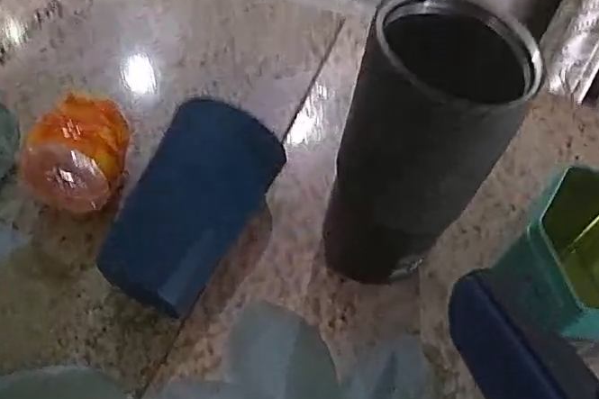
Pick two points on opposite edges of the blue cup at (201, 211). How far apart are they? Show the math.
True size ≈ 6.3 cm
Edge pixels: (140, 176), (239, 233)
Size in pixels = sqrt((239 - 140)^2 + (233 - 176)^2) = 114 px
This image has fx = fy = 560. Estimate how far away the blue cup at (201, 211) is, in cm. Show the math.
Depth = focal length * true size / size in pixels = 560 * 6.3 / 114 = 30.9 cm
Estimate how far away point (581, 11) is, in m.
1.196
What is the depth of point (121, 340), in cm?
30.0
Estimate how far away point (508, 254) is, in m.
0.276
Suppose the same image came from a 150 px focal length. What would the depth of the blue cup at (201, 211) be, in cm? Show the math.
Depth = focal length * true size / size in pixels = 150 * 6.3 / 114 = 8.3 cm
